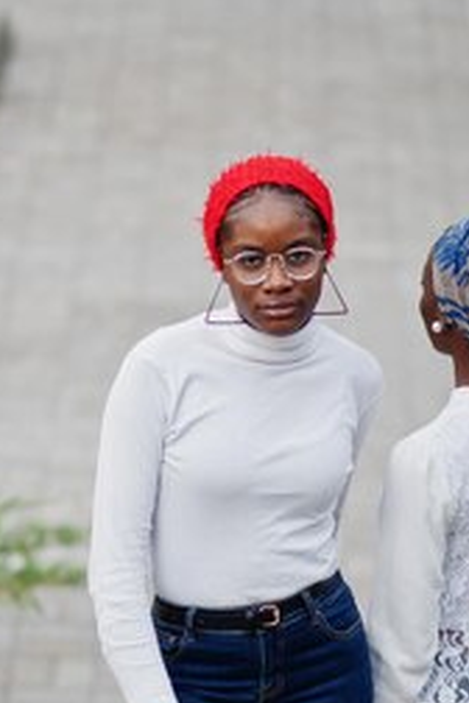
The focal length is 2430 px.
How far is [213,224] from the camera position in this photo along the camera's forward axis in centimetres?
409

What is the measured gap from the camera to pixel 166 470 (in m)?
4.05

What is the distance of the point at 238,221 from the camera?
4.05 meters

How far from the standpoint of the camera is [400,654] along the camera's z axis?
411cm

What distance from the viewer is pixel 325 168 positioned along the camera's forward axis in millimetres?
11244

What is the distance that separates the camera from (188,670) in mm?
4115

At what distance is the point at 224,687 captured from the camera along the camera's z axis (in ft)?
13.5

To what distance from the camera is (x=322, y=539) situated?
416 centimetres

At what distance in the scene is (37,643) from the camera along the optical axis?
7749 mm
